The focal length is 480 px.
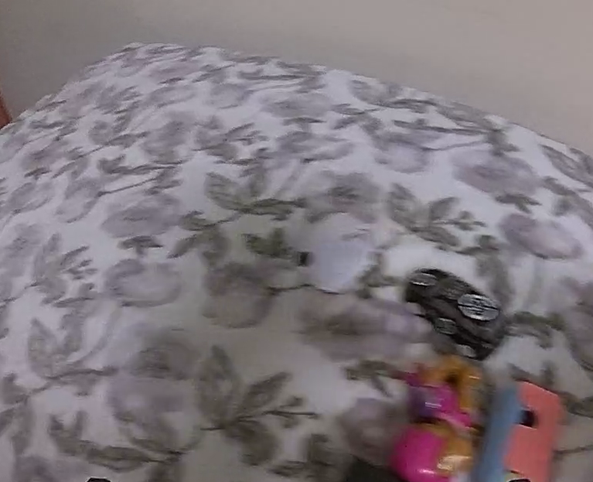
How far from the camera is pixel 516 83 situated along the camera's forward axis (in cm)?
43.1

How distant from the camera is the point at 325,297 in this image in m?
0.312

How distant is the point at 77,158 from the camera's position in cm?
47.8

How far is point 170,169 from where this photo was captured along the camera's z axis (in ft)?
1.417

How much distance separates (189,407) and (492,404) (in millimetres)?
181

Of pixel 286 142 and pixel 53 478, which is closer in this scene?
pixel 53 478

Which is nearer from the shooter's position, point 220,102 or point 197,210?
point 197,210

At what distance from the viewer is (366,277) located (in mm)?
320

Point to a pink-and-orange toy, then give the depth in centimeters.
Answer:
[436, 432], 20.9 centimeters

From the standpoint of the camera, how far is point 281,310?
30.9 cm

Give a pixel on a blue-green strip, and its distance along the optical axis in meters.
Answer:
[494, 463], 0.205 meters

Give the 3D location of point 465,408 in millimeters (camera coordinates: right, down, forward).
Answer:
(89, 85, 227)

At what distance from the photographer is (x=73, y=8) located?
0.801 metres

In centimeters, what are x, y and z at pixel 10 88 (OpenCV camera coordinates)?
(-86.9, -52.5, 123.8)

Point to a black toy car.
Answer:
(455, 305)

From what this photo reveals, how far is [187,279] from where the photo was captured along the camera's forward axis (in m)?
0.337

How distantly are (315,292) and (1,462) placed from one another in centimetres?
24.7

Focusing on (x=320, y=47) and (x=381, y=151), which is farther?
(x=320, y=47)

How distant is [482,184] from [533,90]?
145 mm

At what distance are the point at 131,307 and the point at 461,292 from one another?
22.4 centimetres
